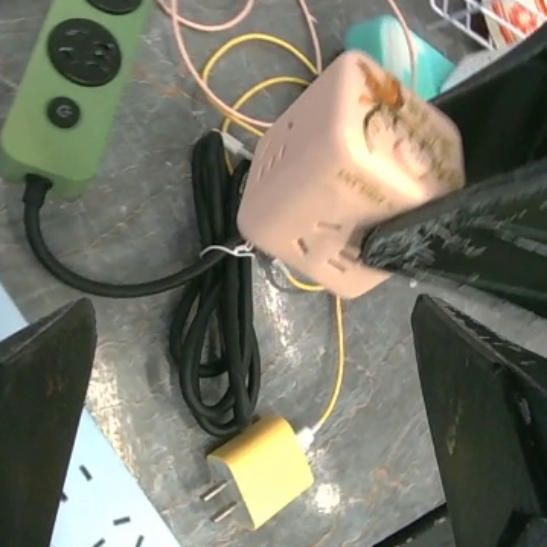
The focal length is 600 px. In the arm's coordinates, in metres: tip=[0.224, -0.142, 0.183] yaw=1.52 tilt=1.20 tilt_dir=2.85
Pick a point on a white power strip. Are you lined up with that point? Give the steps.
White power strip: pixel (92, 508)
Where the gripper would land if it went straight down: (69, 350)
Error right in the image ≈ 0.009 m
Error up in the image ≈ -0.070 m
Image right, in the arm's axes = (cos(yaw), sin(yaw)) = (cos(1.52), sin(1.52)) = (0.051, 0.999)
Image up, in the arm's axes = (-sin(yaw), cos(yaw)) = (-0.999, 0.051)
Move = error right × image right + error up × image up = 0.009 × (0.051, 0.999) + (-0.070) × (-0.999, 0.051) = (0.070, 0.005) m
Goal = tip + move = (0.224, -0.142) + (0.070, 0.005) = (0.294, -0.137) m
Distance to move = √(0.070² + 0.005²) = 0.070 m
Lined up (within 0.02 m)? 0.070 ≥ 0.02, so no
